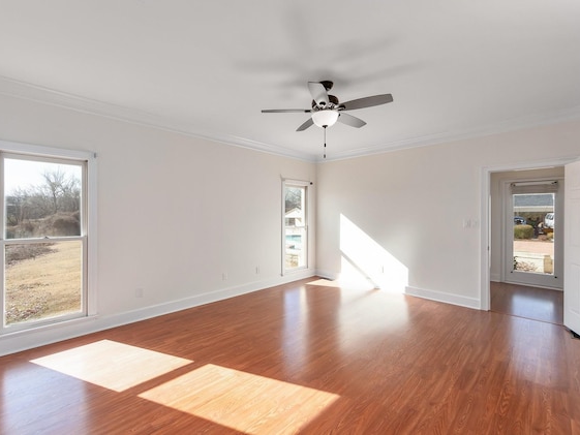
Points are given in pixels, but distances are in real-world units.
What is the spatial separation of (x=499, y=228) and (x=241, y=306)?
5463mm

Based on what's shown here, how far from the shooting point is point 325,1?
1845mm

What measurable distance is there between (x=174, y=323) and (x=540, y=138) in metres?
5.48

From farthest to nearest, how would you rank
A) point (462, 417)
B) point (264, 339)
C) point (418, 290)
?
1. point (418, 290)
2. point (264, 339)
3. point (462, 417)

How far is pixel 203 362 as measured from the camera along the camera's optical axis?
283cm

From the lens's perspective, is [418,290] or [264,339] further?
[418,290]

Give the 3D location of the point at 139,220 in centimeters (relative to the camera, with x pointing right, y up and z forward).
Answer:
(-202, -4, 391)

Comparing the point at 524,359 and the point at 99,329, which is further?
the point at 99,329

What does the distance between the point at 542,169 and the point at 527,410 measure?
5.17 meters

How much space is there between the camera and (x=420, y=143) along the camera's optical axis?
5072mm

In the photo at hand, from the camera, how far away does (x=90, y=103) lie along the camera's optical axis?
340 centimetres

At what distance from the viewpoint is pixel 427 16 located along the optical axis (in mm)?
1980

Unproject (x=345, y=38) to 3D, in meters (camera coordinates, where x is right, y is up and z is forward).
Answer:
(0.42, 1.35, 2.22)

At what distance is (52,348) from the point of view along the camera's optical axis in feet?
10.0

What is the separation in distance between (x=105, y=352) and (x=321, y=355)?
2.20 metres

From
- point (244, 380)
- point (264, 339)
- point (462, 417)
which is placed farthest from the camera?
point (264, 339)

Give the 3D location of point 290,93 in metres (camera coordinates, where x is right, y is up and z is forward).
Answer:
(0.00, 1.36, 3.23)

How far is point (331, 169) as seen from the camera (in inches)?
254

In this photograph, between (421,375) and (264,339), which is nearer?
(421,375)

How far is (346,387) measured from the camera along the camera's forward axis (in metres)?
2.43

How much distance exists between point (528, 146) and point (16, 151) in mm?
6232

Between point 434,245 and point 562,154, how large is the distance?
79.8 inches

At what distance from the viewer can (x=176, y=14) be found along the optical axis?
1.96 metres
